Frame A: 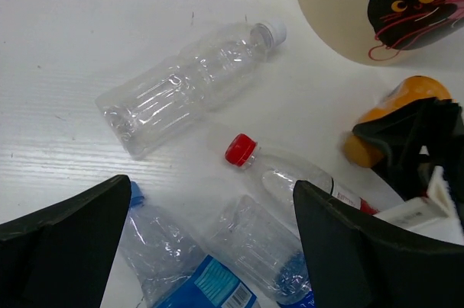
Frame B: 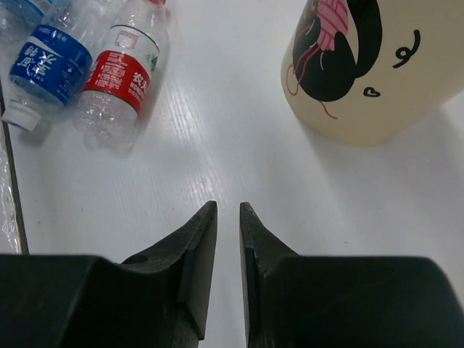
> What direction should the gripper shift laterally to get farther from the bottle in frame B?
right
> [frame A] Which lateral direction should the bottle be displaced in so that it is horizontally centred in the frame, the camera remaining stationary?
right
